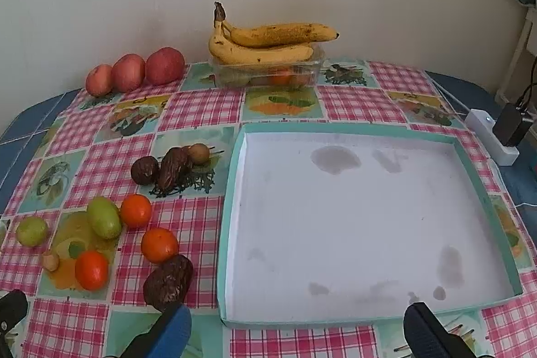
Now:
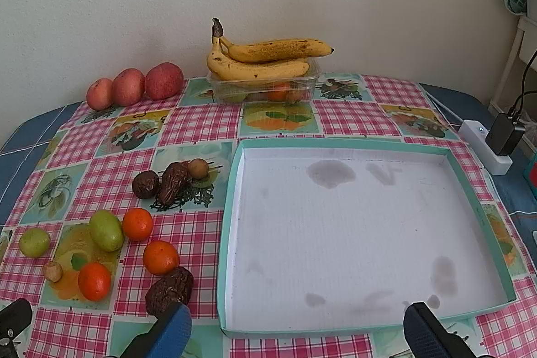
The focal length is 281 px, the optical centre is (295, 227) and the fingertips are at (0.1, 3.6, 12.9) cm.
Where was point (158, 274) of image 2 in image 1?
[157, 262]
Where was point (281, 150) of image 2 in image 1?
[284, 135]
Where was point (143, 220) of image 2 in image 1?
[141, 207]
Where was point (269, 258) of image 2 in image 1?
[271, 245]
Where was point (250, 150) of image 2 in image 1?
[253, 134]
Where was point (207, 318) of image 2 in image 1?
[206, 308]
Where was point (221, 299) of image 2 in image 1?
[221, 288]
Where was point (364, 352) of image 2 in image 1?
[368, 344]
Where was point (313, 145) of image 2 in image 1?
[317, 130]
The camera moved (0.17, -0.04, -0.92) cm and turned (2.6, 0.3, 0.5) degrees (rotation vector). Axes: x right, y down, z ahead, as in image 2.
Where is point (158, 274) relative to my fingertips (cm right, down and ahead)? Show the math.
Same point in image 1: (157, 262)
Lens distortion: too large to triangulate
Depth ≈ 24.4 cm
Right of the camera ≈ -13.1 cm
Down from the camera ≈ 4.5 cm
From the fingertips = (right, down, depth) - fingertips = (-13.1, 4.5, 24.4) - (0.1, 3.6, 12.9) = (-13.2, 0.9, 11.5) cm
Would the fingertips close on that exact spot? no
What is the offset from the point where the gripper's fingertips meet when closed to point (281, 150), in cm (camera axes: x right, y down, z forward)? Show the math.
Same point in image 1: (284, 135)
Lens distortion: small
Without the rotation = (284, 135) rotated by (-2.6, -0.3, -0.5) degrees = (282, 149)
Parallax in x = 282 - 281 = 1 px, too small to triangulate
Depth ≈ 35.1 cm
Right of the camera ≈ -1.7 cm
Down from the camera ≈ -9.9 cm
From the fingertips = (right, down, depth) - fingertips = (-1.7, -9.9, 35.1) - (0.1, 3.6, 12.9) = (-1.8, -13.5, 22.2) cm
Would the fingertips close on that exact spot? no
